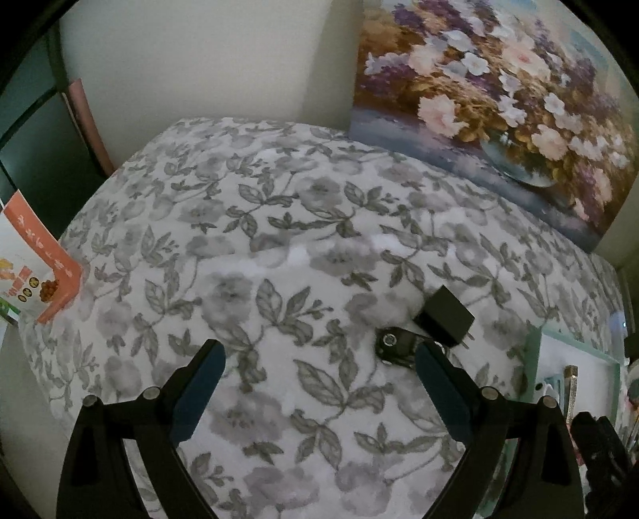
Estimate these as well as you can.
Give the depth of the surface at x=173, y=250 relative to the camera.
About 28 cm.
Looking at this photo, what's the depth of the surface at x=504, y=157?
I'd estimate 29 cm.
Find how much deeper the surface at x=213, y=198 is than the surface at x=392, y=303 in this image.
8 cm more distance.
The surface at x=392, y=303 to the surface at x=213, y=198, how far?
It comes to 28 cm.
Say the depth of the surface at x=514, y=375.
About 19 cm.
